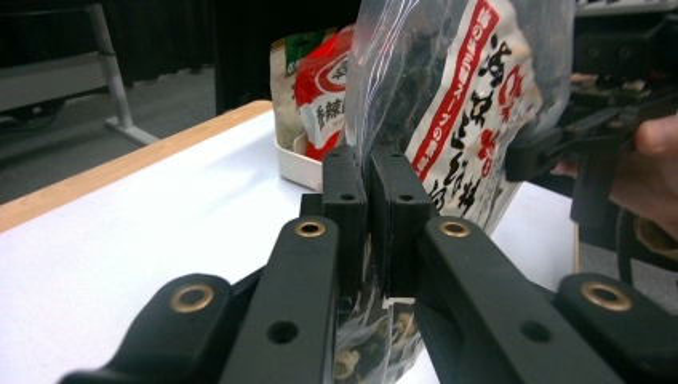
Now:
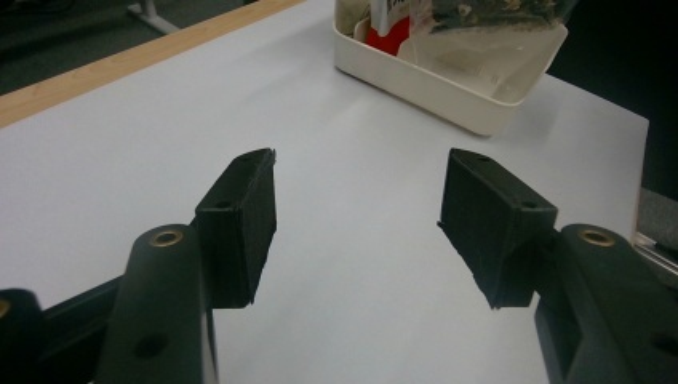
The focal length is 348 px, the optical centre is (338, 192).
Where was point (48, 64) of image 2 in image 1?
[19, 178]
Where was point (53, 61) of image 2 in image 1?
[25, 175]
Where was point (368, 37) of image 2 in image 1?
[307, 150]
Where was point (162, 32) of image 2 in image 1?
[139, 141]
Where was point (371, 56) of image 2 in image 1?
[310, 166]
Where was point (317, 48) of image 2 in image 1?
[265, 159]
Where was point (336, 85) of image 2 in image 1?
[281, 193]
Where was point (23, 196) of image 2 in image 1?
out of view
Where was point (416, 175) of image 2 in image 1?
hidden
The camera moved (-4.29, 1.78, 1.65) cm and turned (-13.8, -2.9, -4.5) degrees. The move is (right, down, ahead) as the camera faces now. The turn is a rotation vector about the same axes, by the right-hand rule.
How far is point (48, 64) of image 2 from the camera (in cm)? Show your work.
Match in image 1: (19, 178)
Lens distortion: small
Corrected for the turn = (19, 178) rotated by (13.8, 2.9, 4.5) degrees = (41, 69)
Parallax in x = 41 - 48 = -7 px, too small to triangulate
Estimated depth ≈ 138.6 cm
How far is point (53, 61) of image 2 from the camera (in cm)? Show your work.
Match in image 1: (25, 175)
Lens distortion: small
Corrected for the turn = (25, 175) rotated by (13.8, 2.9, 4.5) degrees = (47, 66)
Parallax in x = 47 - 53 = -6 px, too small to triangulate
Estimated depth ≈ 140.4 cm
